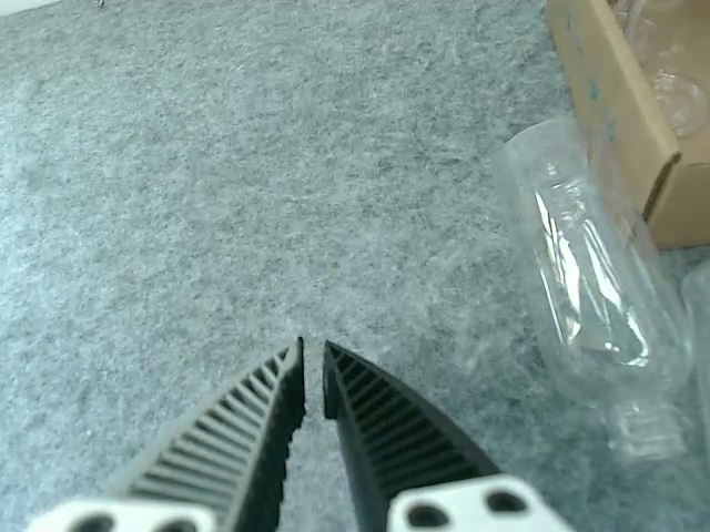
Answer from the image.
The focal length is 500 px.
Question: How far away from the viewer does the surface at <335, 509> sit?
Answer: It's 17 centimetres away.

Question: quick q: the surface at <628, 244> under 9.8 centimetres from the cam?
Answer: no

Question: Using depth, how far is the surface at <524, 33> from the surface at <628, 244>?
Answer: 16 centimetres

